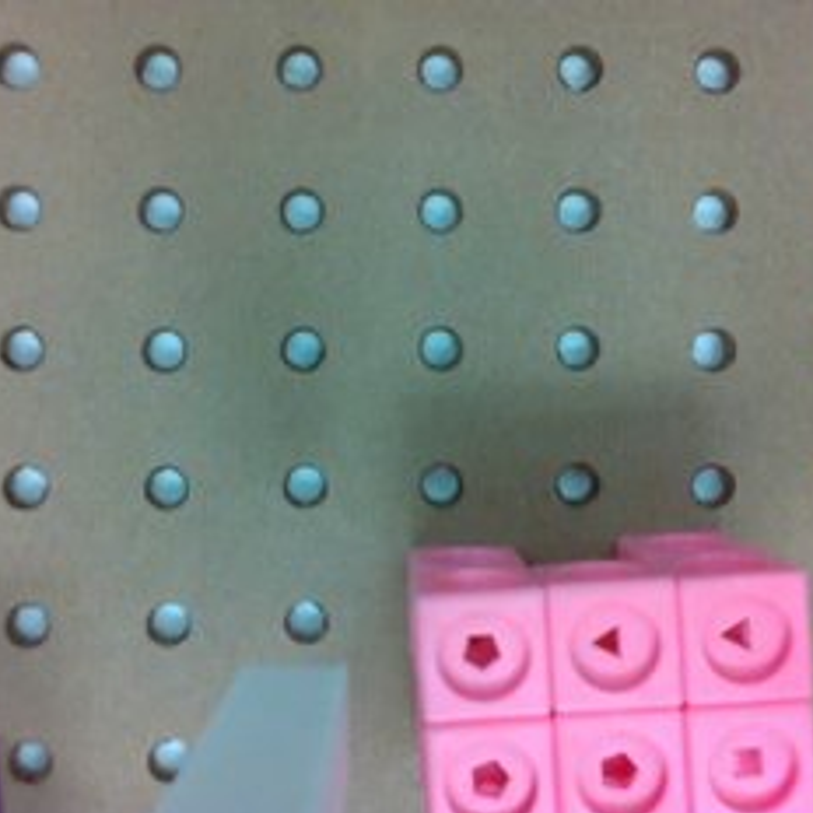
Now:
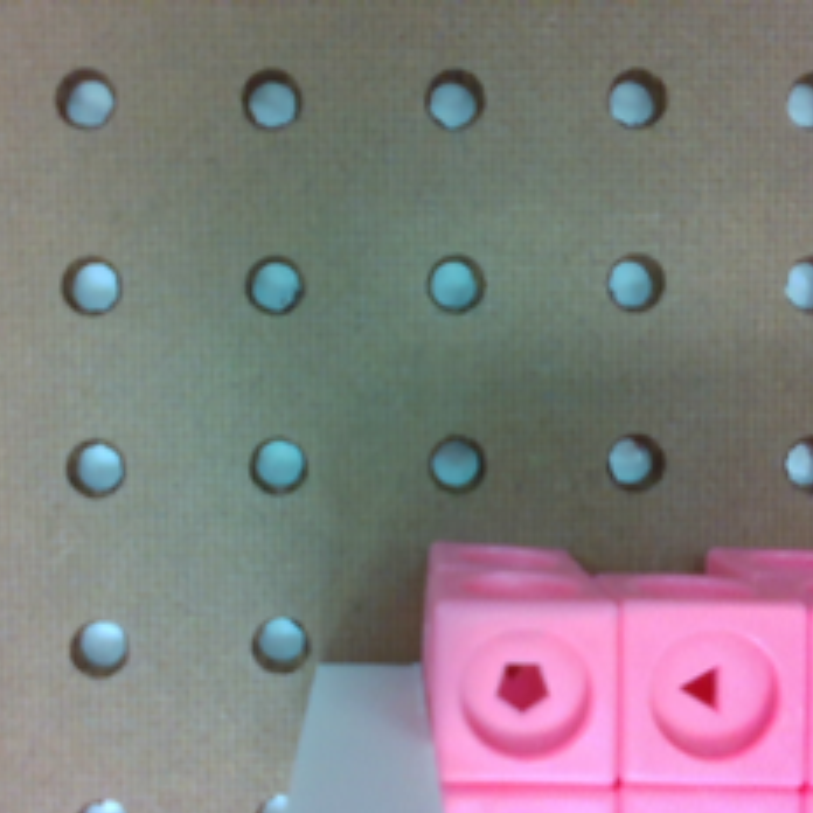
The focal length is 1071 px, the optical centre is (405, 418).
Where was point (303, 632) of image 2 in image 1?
[323, 612]
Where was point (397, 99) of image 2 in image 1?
[396, 209]
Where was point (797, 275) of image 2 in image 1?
[700, 342]
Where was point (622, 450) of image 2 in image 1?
[568, 475]
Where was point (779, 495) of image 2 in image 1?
[687, 510]
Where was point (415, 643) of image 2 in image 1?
[405, 622]
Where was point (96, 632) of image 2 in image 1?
[165, 612]
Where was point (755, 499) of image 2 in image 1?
[668, 513]
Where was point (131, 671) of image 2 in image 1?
[192, 641]
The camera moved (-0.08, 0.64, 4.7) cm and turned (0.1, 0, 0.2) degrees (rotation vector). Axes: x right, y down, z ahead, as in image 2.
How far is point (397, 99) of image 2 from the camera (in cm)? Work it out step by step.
In image 1: (396, 209)
Lens distortion: small
With the camera's turn undone = (396, 209) rotated by (-0.1, 0, -0.2) degrees = (395, 211)
Parallax in y = 211 - 99 = 112 px
Pixels from centre = 211 - 418 = -207 px
Depth = (focal length * move down - pixels from centre * move ahead) / parallax = (1071 * 0.64 - (-207) * 4.7) / 112 = (685.44 - (-972.9)) / 112 = 1658.34 / 112 = 14.8 cm
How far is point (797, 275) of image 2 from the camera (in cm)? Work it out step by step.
In image 1: (700, 342)
Lens distortion: small
With the camera's turn undone = (700, 342) rotated by (-0.1, 0, -0.2) degrees = (700, 343)
Parallax in x = 700 - 797 = -97 px
Pixels from centre = 700 - 405 = 295 px
Depth = (focal length * move right - pixels from centre * move ahead) / parallax = (1071 * (-0.08) - 295 * 4.7) / (-97) = (-85.68 - 1386.5) / (-97) = -1472.18 / (-97) = 15.2 cm
